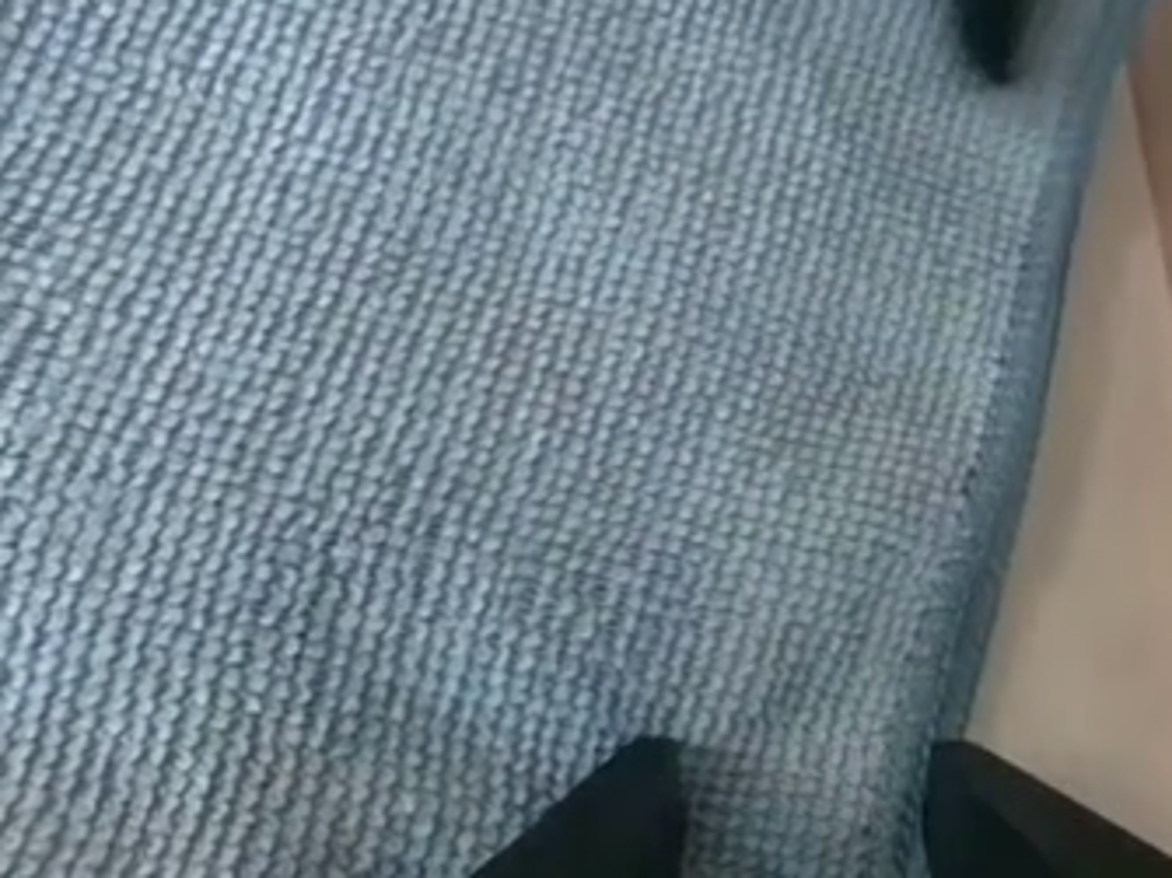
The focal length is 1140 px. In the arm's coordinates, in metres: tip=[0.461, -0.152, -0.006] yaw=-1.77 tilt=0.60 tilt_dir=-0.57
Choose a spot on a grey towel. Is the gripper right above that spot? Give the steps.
Grey towel: pixel (313, 383)
Spot straight below the gripper: (819, 798)
Gap right in the image ≈ -0.049 m
Gap up in the image ≈ 0.038 m
Image right, in the arm's axes = (cos(yaw), sin(yaw)) = (cos(-1.77), sin(-1.77)) = (-0.198, -0.980)
Image up, in the arm's axes = (-sin(yaw), cos(yaw)) = (0.980, -0.198)
Move = gap right * image right + gap up * image up = -0.049 * (-0.198, -0.980) + 0.038 * (0.980, -0.198) = (0.047, 0.040) m
New position = tip + move = (0.461, -0.152) + (0.047, 0.040) = (0.508, -0.112) m
Length of the move = sqrt(0.047^2 + 0.040^2) = 0.062 m
Lined up (within 0.02 m)? 0.062 >= 0.02, so no
